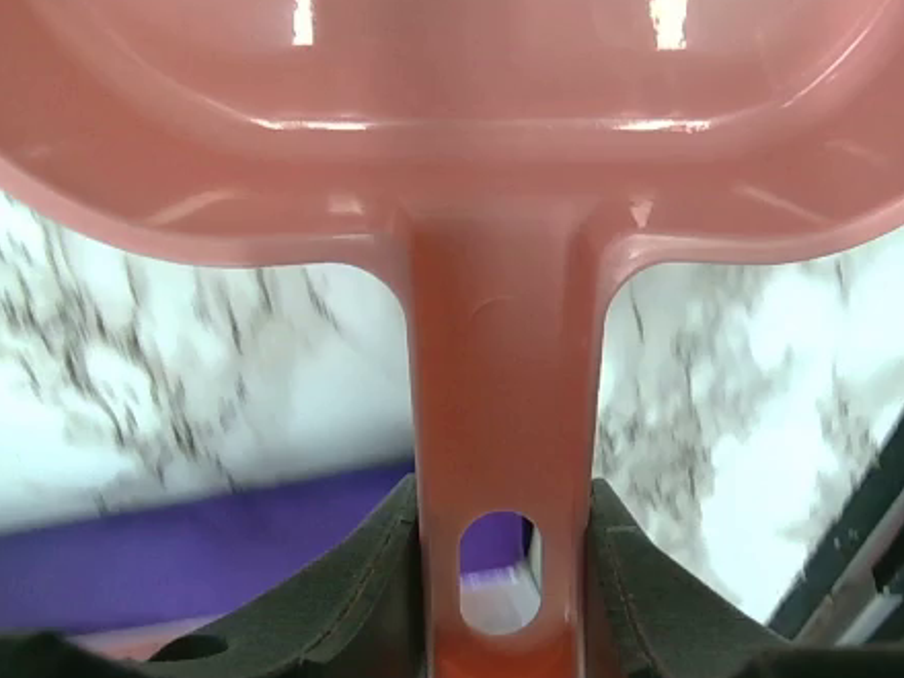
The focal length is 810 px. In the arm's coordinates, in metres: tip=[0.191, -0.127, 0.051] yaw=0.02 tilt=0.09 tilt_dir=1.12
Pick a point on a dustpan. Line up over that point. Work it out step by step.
Dustpan: at (500, 72)
Where the gripper would land: (509, 491)
Gap right in the picture: about 0.001 m
Gap up in the picture: about 0.065 m
Picture right, in the arm's axes = (cos(yaw), sin(yaw)) = (cos(0.02), sin(0.02)) = (1.000, 0.020)
Picture up, in the arm's axes = (-sin(yaw), cos(yaw)) = (-0.020, 1.000)
Move = gap right * picture right + gap up * picture up = 0.001 * (1.000, 0.020) + 0.065 * (-0.020, 1.000) = (0.000, 0.065) m
Goal = tip + move = (0.191, -0.127) + (0.000, 0.065) = (0.191, -0.062) m
Length of the move = sqrt(0.000^2 + 0.065^2) = 0.065 m
Already lined up (within 0.02 m)? 0.065 >= 0.02, so no
